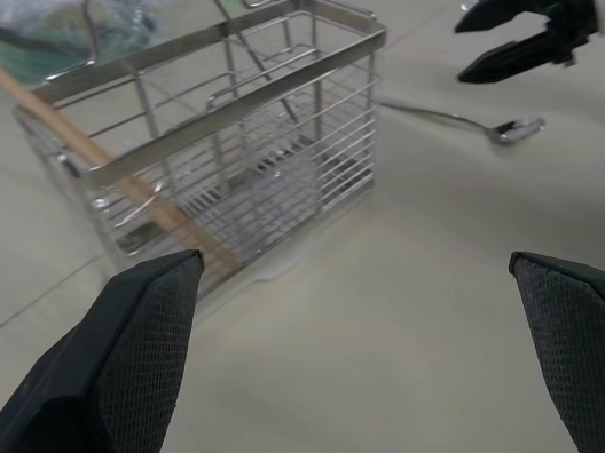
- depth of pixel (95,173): 195 mm
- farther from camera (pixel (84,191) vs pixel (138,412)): pixel (84,191)
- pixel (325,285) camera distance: 310 mm
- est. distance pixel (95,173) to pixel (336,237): 186 mm
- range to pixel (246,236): 324 mm
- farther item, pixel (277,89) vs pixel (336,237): pixel (336,237)
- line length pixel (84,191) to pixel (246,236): 136 mm
